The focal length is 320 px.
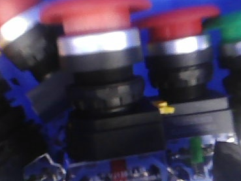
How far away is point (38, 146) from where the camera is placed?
13.0cm

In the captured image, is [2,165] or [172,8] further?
[172,8]

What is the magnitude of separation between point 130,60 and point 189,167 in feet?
0.190

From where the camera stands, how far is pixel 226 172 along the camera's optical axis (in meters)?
0.104

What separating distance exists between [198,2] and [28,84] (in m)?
0.087

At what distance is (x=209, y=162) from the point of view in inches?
5.30

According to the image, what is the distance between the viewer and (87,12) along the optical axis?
0.323 feet

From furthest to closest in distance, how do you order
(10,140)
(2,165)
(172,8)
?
(172,8) > (10,140) > (2,165)

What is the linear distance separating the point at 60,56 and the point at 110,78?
19mm

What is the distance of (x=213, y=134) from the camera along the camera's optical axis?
0.132m

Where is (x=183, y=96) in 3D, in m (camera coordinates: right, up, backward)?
(0.026, -0.002, -0.133)

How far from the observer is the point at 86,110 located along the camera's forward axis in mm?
106

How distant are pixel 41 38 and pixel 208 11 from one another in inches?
2.55

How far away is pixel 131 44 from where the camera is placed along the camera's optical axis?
103 millimetres

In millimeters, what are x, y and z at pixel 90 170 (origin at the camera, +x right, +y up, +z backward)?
(-10, -26, -104)

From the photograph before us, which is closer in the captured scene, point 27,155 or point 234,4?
point 27,155

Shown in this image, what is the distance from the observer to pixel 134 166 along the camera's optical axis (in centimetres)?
10.6
